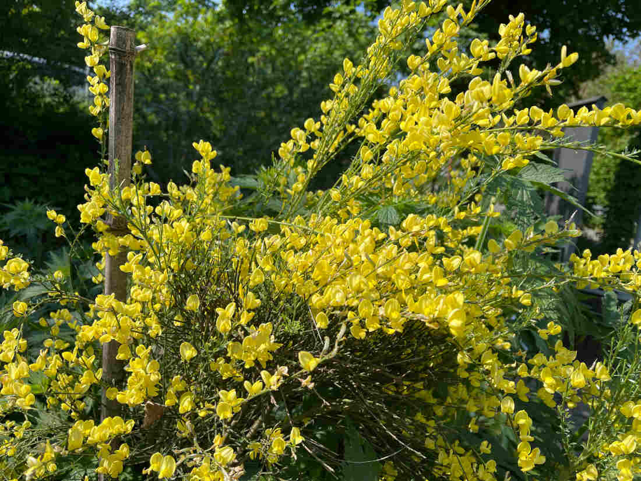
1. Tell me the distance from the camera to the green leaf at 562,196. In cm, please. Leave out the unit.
81.8
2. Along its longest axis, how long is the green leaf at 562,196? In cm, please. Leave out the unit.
8.9
